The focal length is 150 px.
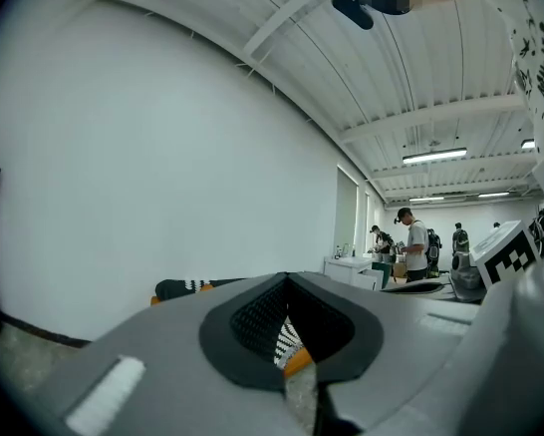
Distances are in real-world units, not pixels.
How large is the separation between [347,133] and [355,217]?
6.699ft

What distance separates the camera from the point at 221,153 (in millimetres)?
1118

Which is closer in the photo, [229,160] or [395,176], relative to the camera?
[229,160]

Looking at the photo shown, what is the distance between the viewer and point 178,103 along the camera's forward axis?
85.3 cm

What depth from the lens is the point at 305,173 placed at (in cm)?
178.6

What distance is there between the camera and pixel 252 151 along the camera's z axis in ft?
4.277

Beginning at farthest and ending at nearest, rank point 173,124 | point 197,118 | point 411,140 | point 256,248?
point 411,140, point 256,248, point 197,118, point 173,124

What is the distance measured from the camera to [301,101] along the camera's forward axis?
1454mm

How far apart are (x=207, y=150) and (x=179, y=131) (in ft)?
0.822

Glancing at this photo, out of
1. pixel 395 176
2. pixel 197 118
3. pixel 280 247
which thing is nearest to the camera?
pixel 197 118

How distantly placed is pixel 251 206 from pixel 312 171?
1059mm

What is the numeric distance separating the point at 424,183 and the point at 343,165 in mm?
3028

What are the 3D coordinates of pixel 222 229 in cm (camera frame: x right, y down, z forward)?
(-38.4, 9.6, 115.6)

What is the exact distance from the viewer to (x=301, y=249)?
1.738 m

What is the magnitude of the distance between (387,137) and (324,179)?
1419 mm

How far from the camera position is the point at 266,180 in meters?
1.410

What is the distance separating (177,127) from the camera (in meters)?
0.884

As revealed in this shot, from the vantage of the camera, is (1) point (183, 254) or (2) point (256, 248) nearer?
(1) point (183, 254)

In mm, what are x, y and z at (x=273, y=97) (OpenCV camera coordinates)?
(-14, -1410, 1431)

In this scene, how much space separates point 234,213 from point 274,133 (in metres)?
0.960

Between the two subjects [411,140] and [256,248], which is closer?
[256,248]

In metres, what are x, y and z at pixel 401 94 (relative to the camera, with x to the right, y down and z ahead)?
(1.544, -1.472, 1.044)

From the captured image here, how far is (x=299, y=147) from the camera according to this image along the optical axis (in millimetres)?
1715
